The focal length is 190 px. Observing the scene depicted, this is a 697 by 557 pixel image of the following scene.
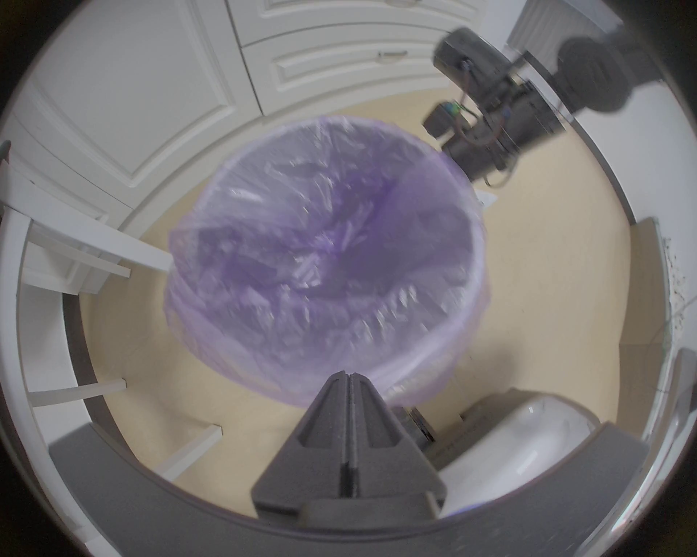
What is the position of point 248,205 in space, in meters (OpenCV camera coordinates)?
(-0.097, -0.072, 0.164)

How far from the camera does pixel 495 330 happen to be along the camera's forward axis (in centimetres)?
34.5

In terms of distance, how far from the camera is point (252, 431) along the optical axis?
29.4 centimetres

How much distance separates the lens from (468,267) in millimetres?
122

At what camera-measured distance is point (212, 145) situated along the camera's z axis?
0.334m

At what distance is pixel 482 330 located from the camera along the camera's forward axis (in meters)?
0.345

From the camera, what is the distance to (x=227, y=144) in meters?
0.357

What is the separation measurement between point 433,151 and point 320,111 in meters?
0.500

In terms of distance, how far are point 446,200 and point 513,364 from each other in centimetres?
44.7

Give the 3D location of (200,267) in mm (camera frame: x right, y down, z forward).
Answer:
(-116, -9, 125)

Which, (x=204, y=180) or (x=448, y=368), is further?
(x=204, y=180)

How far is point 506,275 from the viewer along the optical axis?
37.0 centimetres

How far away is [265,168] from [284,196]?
37mm

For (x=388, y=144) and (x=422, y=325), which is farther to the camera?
(x=388, y=144)

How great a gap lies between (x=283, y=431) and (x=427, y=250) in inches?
16.02

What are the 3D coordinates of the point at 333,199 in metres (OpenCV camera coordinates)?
(-0.017, -0.095, 0.215)

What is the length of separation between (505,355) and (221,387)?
62.2cm

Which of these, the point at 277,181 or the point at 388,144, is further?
the point at 277,181

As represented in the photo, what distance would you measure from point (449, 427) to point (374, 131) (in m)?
0.518

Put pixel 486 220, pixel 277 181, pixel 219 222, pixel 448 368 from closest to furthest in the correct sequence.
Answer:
1. pixel 219 222
2. pixel 277 181
3. pixel 448 368
4. pixel 486 220

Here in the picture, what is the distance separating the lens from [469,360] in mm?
333

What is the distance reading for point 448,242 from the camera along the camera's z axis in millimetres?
143

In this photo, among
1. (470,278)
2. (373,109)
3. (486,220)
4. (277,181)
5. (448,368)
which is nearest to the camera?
(470,278)
